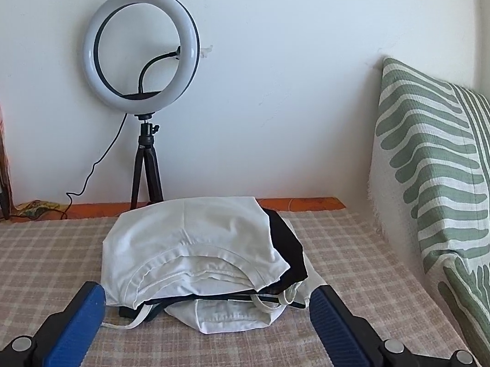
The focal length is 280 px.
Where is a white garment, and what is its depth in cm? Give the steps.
Pixel: (192, 246)
Edge pixels: (102, 262), (270, 236)
Apparent size = sqrt((270 - 102)^2 + (262 - 236)^2) = 170 px
Actual size ≈ 22.9 cm
Depth = focal length * actual size / apparent size = 280 * 22.9 / 170 = 37.7 cm
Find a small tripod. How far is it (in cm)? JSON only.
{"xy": [146, 152], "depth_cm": 54.4}
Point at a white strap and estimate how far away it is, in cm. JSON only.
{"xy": [141, 316], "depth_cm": 33.9}
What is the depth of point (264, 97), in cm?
57.6
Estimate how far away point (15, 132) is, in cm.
54.4
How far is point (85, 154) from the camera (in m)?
0.597
